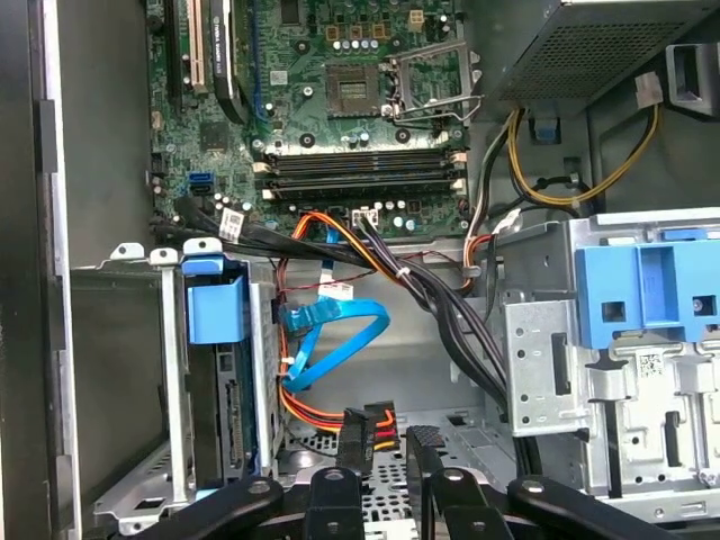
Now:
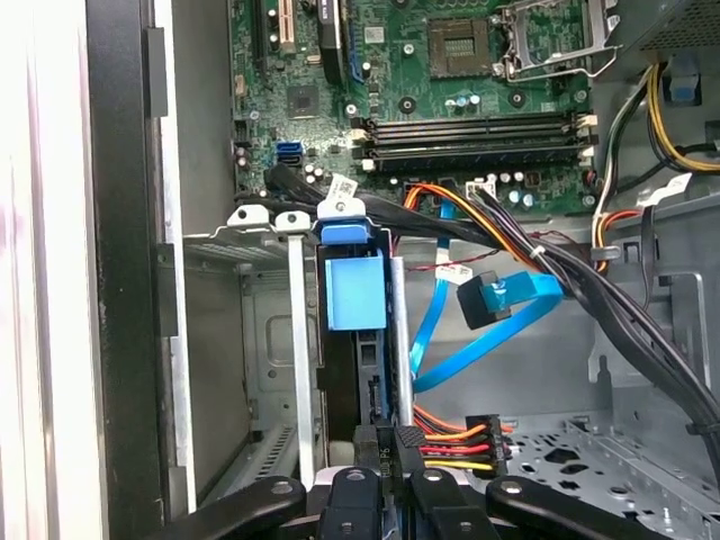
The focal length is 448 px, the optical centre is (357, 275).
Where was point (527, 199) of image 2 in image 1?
[409, 224]
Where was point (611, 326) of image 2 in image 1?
[447, 338]
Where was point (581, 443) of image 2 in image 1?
[450, 434]
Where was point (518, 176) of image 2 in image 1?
[400, 204]
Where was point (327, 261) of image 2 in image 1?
[190, 288]
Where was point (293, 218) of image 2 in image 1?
[164, 254]
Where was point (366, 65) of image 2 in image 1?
[269, 106]
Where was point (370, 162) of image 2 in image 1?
[269, 192]
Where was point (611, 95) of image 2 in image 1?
[485, 132]
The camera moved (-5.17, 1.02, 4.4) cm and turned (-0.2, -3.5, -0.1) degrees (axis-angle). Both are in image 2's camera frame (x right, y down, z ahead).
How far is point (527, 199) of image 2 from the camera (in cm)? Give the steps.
Match in image 1: (409, 224)
Lens distortion: small
Corrected for the turn = (409, 224) rotated by (0.2, 3.5, 0.1) degrees = (437, 222)
Parallax in x = 437 − 527 = -90 px
Pixels from centre = 437 − 357 = 80 px
Depth = (focal length × move right − pixels from centre × move ahead) / parallax = (448 × (-5.17) − 80 × 4.4) / (-90) = (-2316.16 − 352) / (-90) = -2668.16 / (-90) = 29.6 cm
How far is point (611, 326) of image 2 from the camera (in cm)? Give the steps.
Match in image 1: (447, 338)
Lens distortion: small
Corrected for the turn = (447, 338) rotated by (0.2, 3.5, 0.1) degrees = (476, 337)
Parallax in x = 476 − 611 = -135 px
Pixels from centre = 476 − 357 = 119 px
Depth = (focal length × move right − pixels from centre × move ahead) / parallax = (448 × (-5.17) − 119 × 4.4) / (-135) = (-2316.16 − 523.6) / (-135) = -2839.76 / (-135) = 21.0 cm
